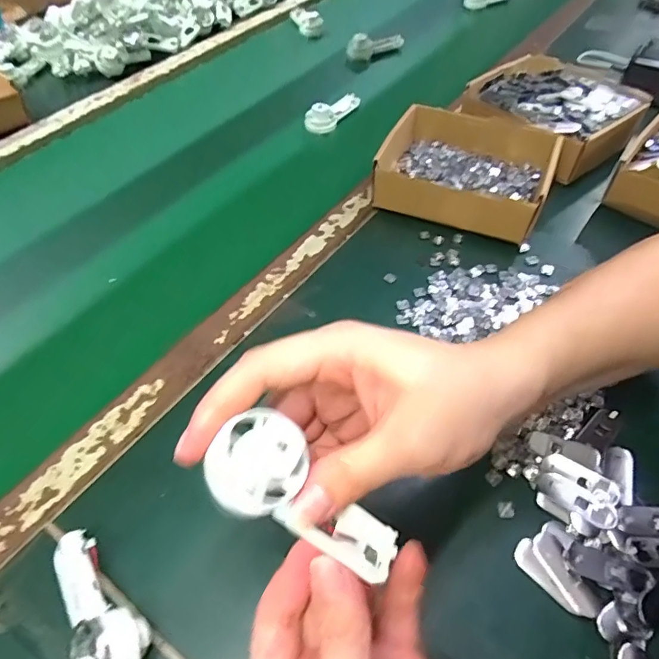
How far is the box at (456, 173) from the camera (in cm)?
51.2
